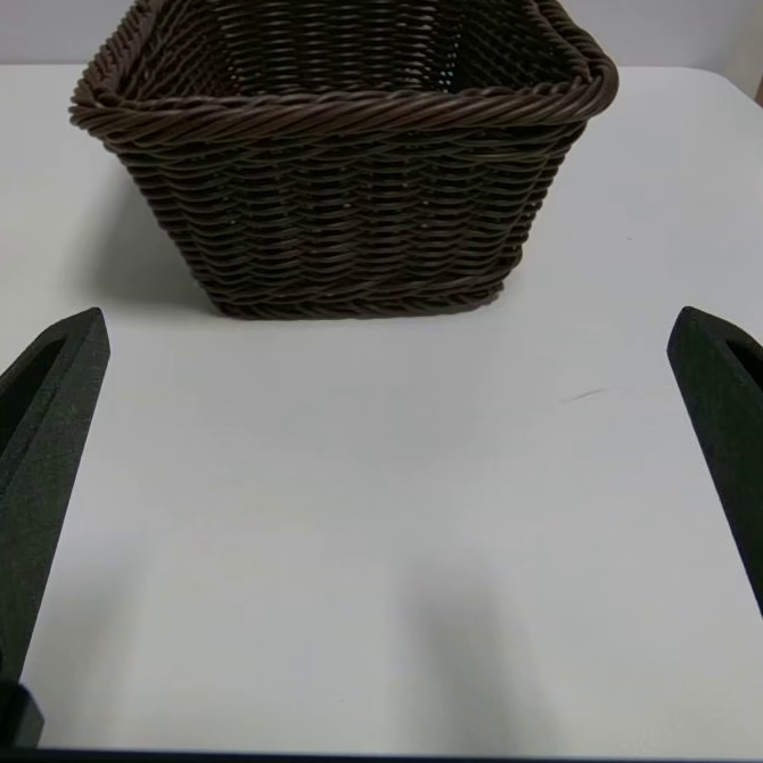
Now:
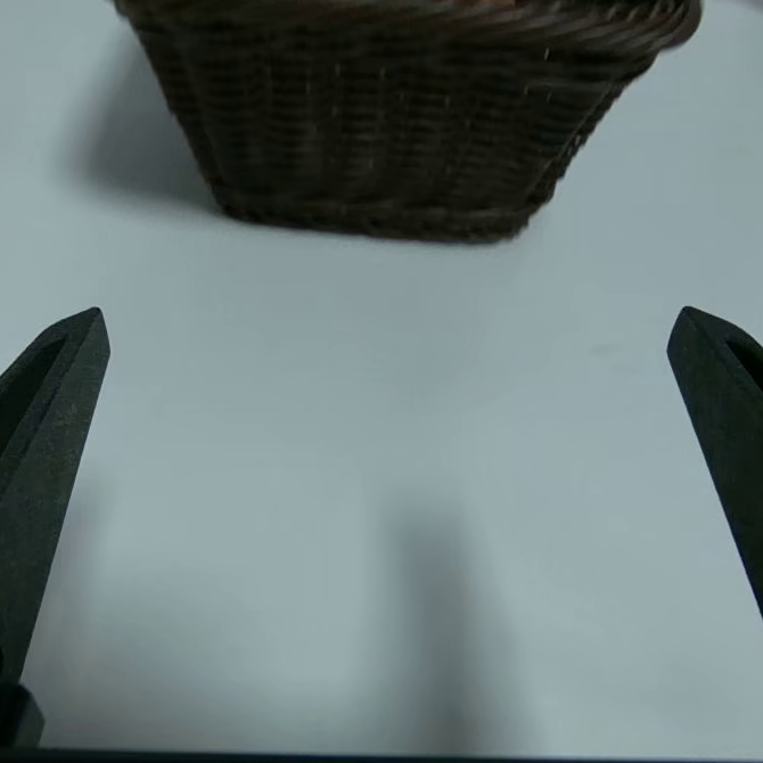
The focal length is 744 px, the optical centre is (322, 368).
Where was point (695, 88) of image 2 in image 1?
[655, 148]
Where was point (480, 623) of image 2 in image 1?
[488, 660]
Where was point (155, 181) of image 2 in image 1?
[157, 291]
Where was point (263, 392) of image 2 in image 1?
[267, 467]
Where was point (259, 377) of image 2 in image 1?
[262, 454]
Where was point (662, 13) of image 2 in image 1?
[582, 84]
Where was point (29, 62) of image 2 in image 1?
[39, 201]
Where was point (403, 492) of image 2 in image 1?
[405, 545]
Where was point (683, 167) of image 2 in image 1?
[651, 220]
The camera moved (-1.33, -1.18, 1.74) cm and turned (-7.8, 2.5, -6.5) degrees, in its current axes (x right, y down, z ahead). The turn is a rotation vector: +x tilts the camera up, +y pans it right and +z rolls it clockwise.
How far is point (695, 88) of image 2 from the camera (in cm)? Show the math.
Match in image 1: (655, 148)
Lens distortion: small
With the camera's turn undone = (655, 148) rotated by (7.8, -2.5, 6.5) degrees = (660, 78)
Parallax in x = 660 - 695 = -35 px
Pixels from centre = 660 - 322 = 338 px
Depth = (focal length * move right - pixels from centre * move ahead) / parallax = (744 * (-1.33) - 338 * 1.74) / (-35) = (-989.52 - 588.12) / (-35) = -1577.64 / (-35) = 45.1 cm
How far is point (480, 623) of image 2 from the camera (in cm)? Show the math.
Match in image 1: (488, 660)
Lens distortion: small
With the camera's turn undone = (488, 660) rotated by (7.8, -2.5, 6.5) degrees = (421, 561)
Parallax in y = 561 - 623 = -62 px
Pixels from centre = 561 - 368 = 193 px
Depth = (focal length * move down - pixels from centre * move ahead) / parallax = (744 * (-1.18) - 193 * 1.74) / (-62) = (-877.92 - 335.82) / (-62) = -1213.74 / (-62) = 19.6 cm
